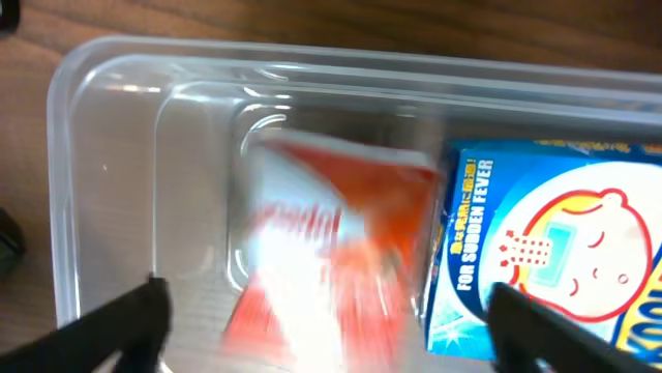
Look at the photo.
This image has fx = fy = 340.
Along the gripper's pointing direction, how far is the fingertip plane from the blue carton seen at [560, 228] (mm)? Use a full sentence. The forward distance from the fingertips along the approach axis to the blue carton seen at [560, 228] is 52 millimetres.
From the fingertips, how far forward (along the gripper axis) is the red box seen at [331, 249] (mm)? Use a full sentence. The along-axis distance from the fingertips to the red box seen at [331, 249] works out to 53 millimetres.
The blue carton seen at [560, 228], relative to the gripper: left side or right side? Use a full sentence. Horizontally, the blue carton seen at [560, 228] is offset from the gripper to the right.
